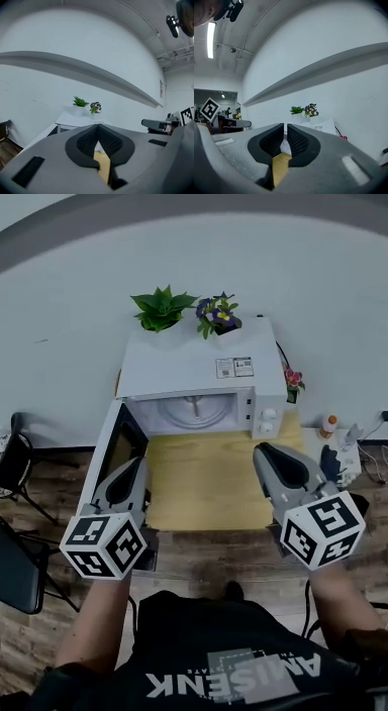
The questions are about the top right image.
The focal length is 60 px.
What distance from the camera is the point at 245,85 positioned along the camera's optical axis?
5.677ft

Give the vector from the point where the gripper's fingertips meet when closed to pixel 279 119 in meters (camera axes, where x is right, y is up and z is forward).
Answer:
(-0.167, -0.305, 0.766)

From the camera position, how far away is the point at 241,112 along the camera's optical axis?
2.139m

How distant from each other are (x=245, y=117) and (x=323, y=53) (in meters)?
3.336

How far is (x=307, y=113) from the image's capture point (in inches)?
16.57

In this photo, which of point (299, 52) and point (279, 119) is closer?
point (299, 52)

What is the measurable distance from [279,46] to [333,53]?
2.590ft

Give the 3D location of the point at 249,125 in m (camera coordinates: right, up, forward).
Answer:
(-0.169, -0.120, 0.188)

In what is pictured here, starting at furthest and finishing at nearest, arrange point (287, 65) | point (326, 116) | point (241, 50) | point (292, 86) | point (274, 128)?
point (241, 50), point (292, 86), point (287, 65), point (326, 116), point (274, 128)

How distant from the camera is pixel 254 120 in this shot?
154.1cm

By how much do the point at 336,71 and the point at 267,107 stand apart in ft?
3.924

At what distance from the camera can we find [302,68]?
0.500 metres

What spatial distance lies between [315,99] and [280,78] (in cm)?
45.9

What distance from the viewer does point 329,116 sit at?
0.491 m

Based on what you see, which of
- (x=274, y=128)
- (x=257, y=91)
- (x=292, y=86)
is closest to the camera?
(x=274, y=128)

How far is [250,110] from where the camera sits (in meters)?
1.751

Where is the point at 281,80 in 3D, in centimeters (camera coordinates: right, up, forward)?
(-11.3, 20.3, 68.1)

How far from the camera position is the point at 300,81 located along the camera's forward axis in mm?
682

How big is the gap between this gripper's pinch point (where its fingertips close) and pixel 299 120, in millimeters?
420

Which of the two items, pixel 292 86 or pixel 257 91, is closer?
pixel 292 86

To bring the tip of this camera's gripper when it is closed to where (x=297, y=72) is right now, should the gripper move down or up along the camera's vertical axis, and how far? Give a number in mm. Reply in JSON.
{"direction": "up", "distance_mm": 304}

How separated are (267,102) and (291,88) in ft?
2.046

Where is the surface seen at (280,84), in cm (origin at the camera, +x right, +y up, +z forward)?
(-14.3, 18.1, 77.1)

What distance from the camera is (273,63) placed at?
759mm

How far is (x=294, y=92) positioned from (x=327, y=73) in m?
0.432

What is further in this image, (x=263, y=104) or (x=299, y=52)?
(x=263, y=104)

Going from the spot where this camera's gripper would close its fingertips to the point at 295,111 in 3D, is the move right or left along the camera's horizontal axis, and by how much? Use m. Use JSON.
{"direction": "right", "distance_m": 0.057}
